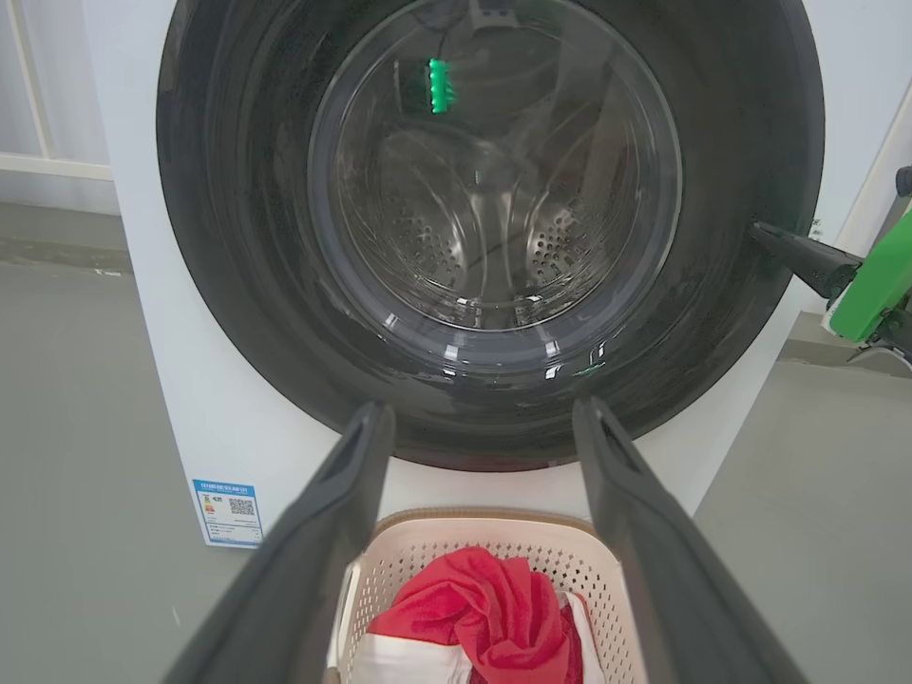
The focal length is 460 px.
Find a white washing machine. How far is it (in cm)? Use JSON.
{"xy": [204, 400], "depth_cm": 45.9}
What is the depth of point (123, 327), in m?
1.008
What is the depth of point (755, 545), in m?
0.743
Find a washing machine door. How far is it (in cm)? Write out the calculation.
Location: (243, 237)
Edge pixels: (176, 236), (746, 236)
Span in the image = 746 - 176 = 570 px
Real span: about 43.9 cm
Depth = focal length * real span / span in the image = 460 * 43.9 / 570 = 35.4 cm
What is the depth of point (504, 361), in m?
0.475
